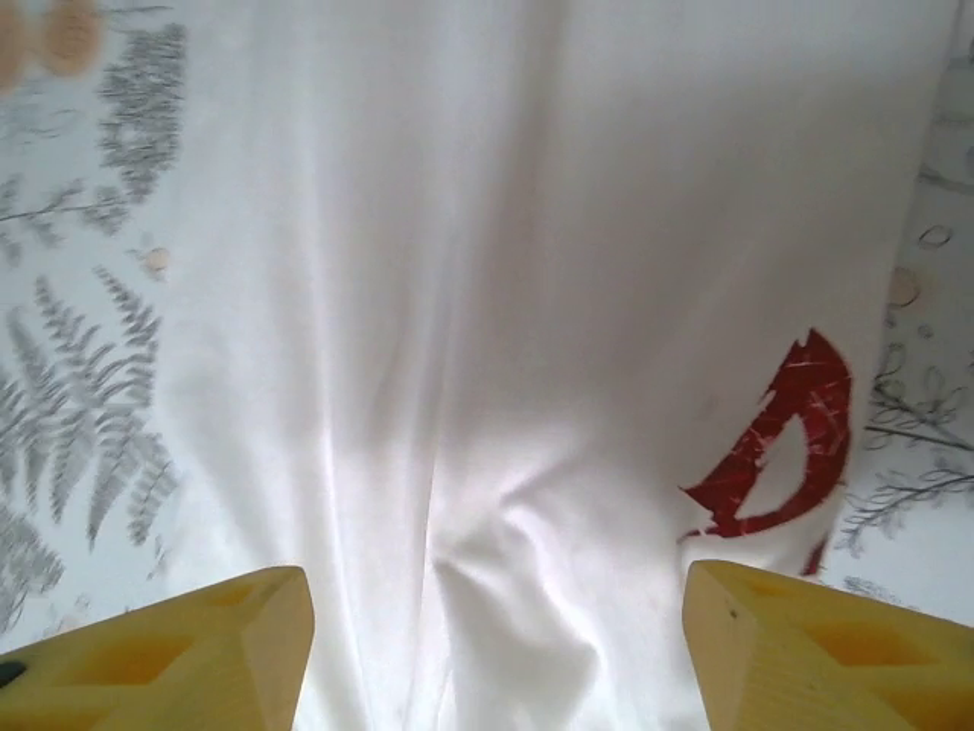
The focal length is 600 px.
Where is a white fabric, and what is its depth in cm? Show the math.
Pixel: (509, 252)
Edges: (162, 365), (872, 365)
Apparent size = 872 - 162 = 710 px
True size: about 21.2 cm
Distance from the camera = focal length * true size / apparent size = 600 * 21.2 / 710 = 17.9 cm
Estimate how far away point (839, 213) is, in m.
0.140
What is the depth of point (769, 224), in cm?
14.4
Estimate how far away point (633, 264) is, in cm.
15.4
